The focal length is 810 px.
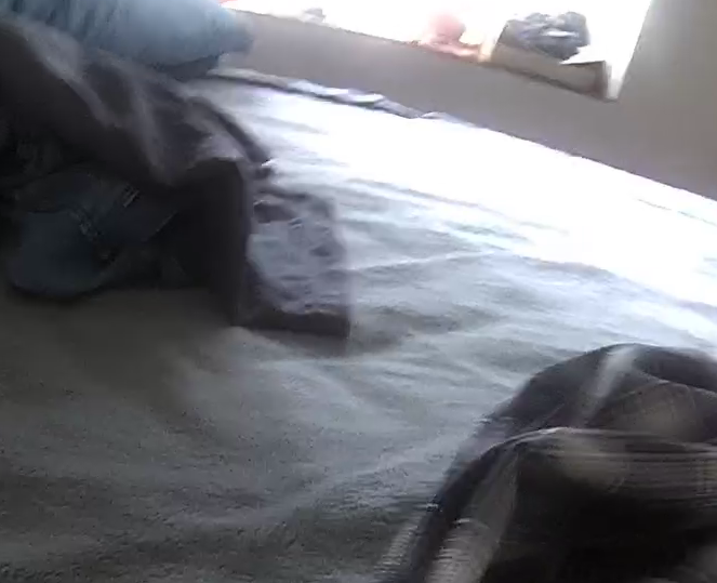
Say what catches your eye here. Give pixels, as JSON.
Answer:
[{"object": "plaid garment", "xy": [650, 534]}]

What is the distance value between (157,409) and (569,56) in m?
2.303

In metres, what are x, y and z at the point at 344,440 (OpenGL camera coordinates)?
(-0.006, -0.062, -0.339)

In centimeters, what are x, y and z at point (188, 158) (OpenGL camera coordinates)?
(-9.7, 7.9, -46.1)

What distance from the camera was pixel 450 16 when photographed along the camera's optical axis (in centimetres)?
242.1

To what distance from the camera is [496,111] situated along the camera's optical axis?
224.5cm

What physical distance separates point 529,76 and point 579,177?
1116 mm

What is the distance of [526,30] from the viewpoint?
237.5 cm

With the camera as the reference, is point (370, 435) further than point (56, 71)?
No

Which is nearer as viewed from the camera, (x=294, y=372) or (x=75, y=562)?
(x=75, y=562)

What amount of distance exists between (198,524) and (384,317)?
0.241m

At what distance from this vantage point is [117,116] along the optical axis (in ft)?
1.487

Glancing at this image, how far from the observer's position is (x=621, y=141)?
2.244 m

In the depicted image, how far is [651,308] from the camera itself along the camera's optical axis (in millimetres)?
641

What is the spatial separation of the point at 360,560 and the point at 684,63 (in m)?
2.246

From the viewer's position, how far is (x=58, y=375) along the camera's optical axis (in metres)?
0.338

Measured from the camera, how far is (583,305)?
606 mm

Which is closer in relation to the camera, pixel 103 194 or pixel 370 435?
pixel 370 435
